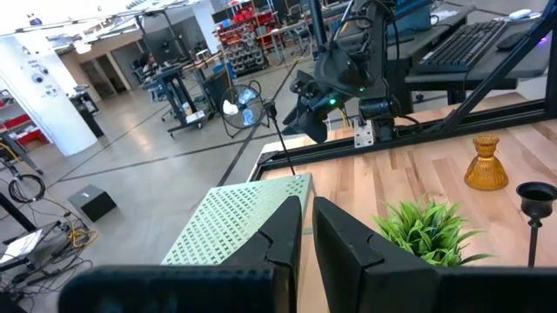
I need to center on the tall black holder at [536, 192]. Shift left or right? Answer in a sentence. For alignment with the tall black holder at [536, 192], the direction of travel is right.
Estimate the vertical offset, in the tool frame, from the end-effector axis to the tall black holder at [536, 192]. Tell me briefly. Move the gripper 2.9 in down.
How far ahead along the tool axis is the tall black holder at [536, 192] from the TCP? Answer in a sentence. Projected onto the approach axis, the distance from the fingertips to the tall black holder at [536, 192] comes to 6.3 in.
